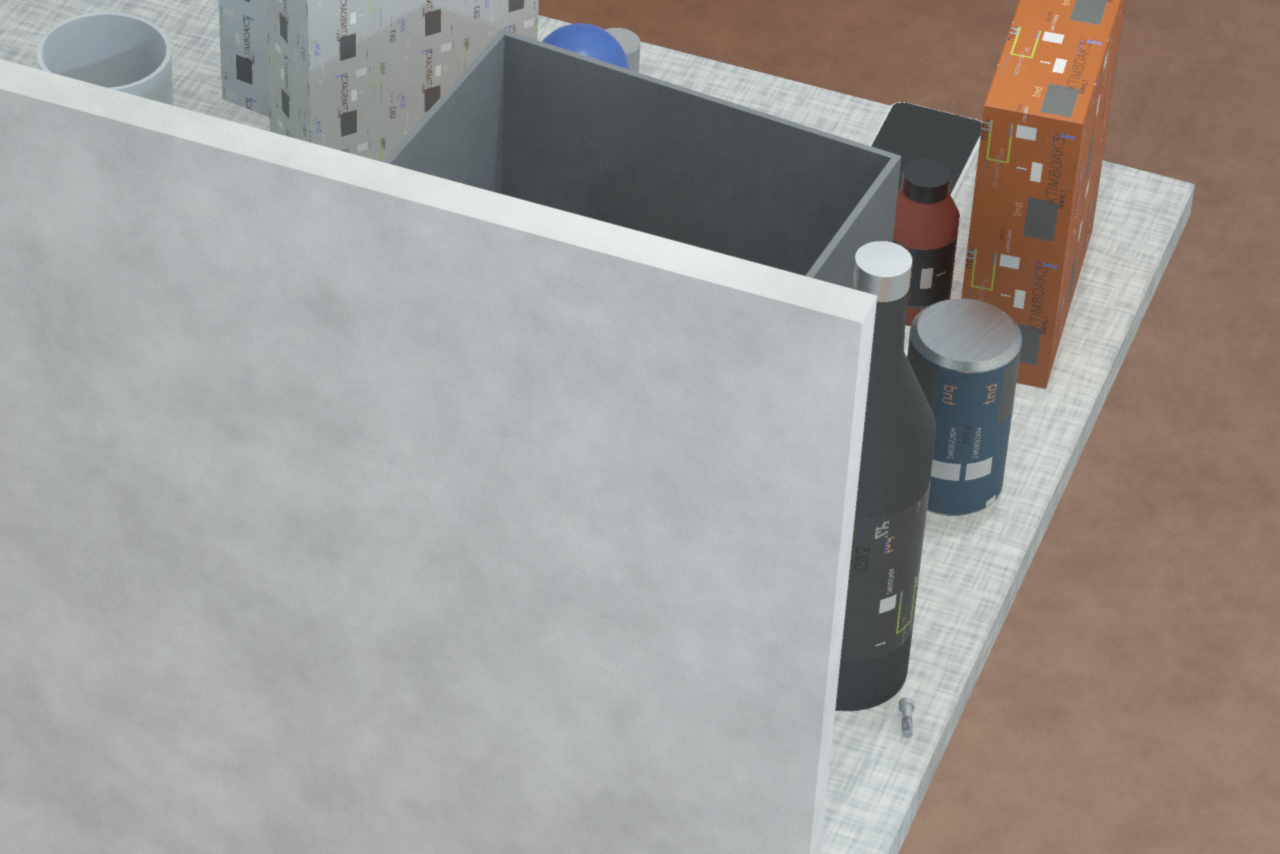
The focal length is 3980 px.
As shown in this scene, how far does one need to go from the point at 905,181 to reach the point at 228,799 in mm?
667

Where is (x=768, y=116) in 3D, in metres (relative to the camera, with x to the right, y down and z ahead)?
(0.075, -0.181, 2.329)

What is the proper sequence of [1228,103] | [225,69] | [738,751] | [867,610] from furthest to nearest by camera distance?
[1228,103] > [225,69] > [867,610] > [738,751]

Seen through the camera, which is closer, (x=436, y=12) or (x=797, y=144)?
(x=797, y=144)

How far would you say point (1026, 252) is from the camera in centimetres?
242.7

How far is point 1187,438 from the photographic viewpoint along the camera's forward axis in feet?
11.771

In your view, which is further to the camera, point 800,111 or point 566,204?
point 800,111

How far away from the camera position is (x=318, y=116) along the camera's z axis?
249.9cm

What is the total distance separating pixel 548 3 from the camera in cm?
405.6

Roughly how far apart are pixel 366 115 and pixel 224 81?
7.52 inches

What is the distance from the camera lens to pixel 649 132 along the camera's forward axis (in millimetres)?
2374

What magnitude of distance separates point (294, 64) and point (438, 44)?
93 millimetres

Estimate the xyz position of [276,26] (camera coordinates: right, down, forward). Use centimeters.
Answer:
(-22.8, -25.1, 250.0)

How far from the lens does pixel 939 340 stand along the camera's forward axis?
2.334 metres

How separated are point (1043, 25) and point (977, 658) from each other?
0.399 m

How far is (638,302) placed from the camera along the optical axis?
1734 mm

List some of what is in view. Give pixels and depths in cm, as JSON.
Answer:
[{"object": "bottle", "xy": [927, 232], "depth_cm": 248.5}, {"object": "box", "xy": [1042, 168], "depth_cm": 238.4}]

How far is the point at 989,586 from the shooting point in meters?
2.356
